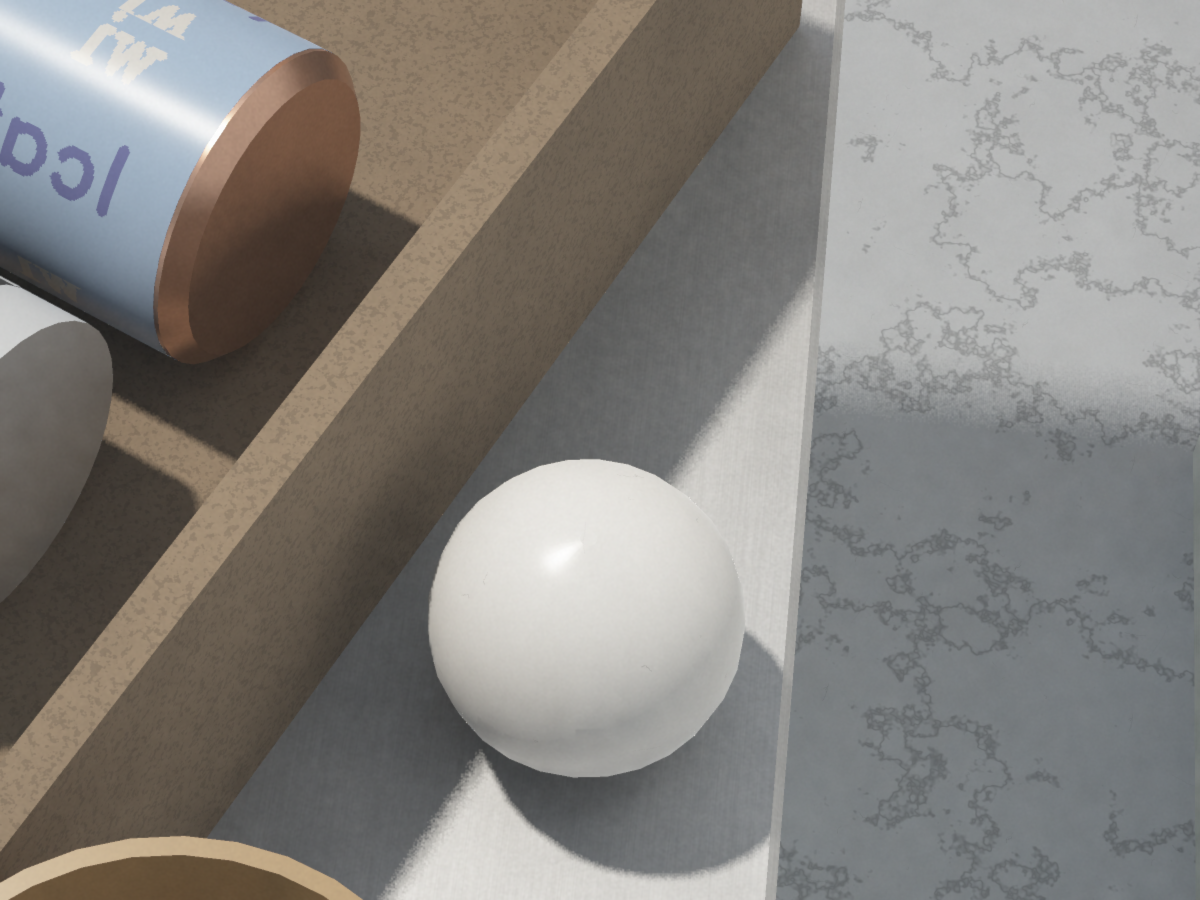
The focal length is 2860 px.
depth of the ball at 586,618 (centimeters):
48
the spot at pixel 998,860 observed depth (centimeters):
144
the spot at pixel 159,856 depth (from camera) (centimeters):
42
